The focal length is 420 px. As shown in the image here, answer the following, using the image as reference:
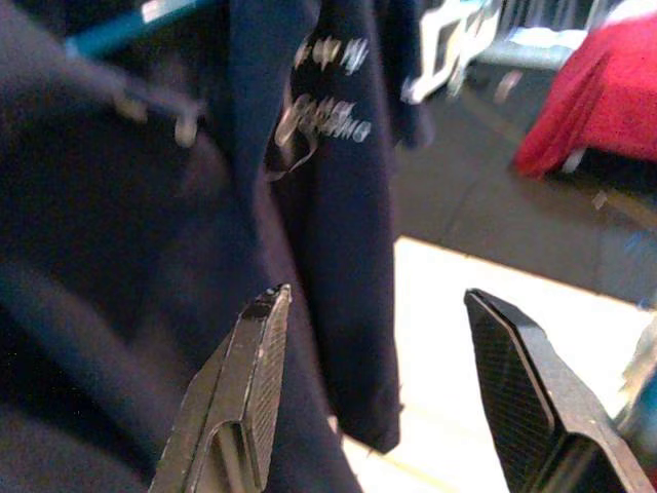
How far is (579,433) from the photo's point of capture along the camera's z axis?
2.59 inches

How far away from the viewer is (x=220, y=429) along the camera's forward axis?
0.225 ft

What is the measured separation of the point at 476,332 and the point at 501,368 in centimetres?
1.5

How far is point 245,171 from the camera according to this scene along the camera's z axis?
0.158 m

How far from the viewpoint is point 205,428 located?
0.068 metres

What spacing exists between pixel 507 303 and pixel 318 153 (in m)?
0.158

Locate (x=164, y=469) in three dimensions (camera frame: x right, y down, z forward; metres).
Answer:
(-0.026, 0.036, 0.063)

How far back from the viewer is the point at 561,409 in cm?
7.0

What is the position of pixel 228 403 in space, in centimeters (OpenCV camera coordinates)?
(-1.8, 2.9, 7.2)

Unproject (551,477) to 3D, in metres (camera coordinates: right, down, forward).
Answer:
(0.039, 0.042, 0.072)

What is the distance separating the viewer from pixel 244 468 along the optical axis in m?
0.074

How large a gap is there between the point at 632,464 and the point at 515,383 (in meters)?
0.022

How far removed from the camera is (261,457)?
79 mm

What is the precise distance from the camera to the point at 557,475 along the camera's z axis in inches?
2.80

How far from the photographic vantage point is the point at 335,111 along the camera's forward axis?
8.62 inches

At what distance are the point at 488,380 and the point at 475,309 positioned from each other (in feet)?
0.057

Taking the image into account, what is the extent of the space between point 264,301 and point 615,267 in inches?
42.00
